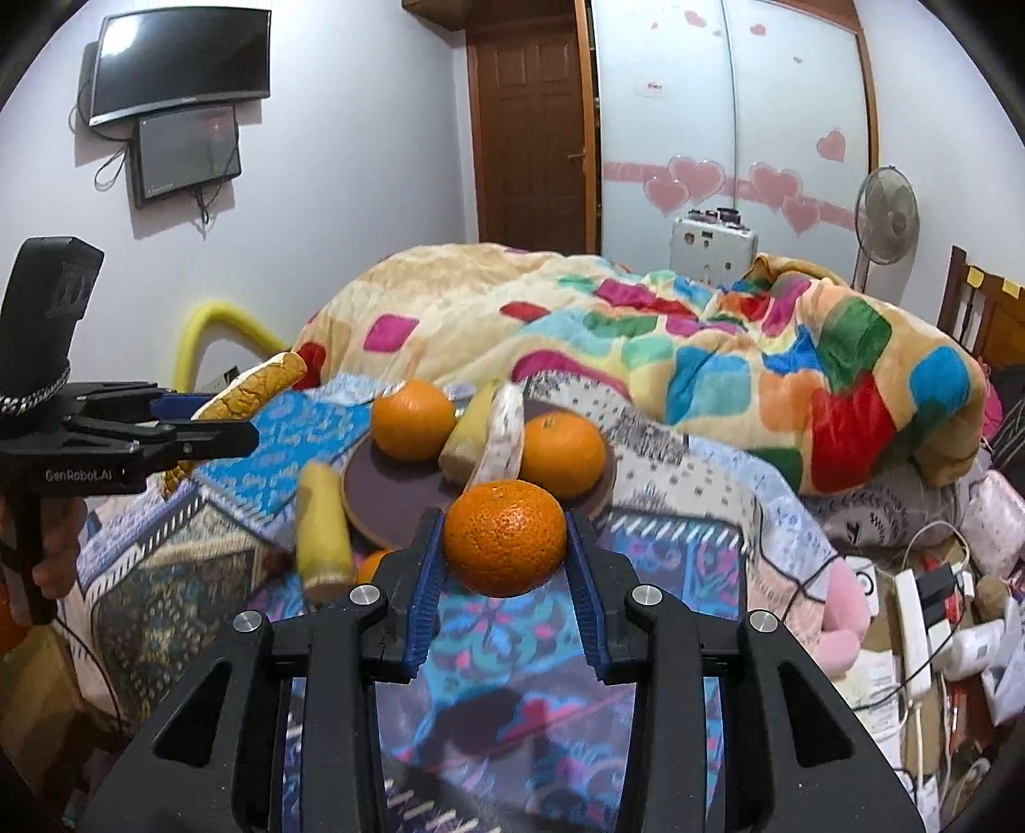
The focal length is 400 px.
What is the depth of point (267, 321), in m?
1.295
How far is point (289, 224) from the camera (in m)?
1.270
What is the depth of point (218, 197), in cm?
93.0
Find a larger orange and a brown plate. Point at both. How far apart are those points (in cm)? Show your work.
Larger orange: at (503, 536), depth ≈ 10.0 cm
Brown plate: at (385, 496), depth ≈ 27.0 cm
Difference across the image ≈ 8.5 cm
Depth difference = 27.0 - 10.0 = 17.0 cm
Distance = √(difference across the image² + depth difference²) = √(8.5² + 17.0²) = 19.0 cm
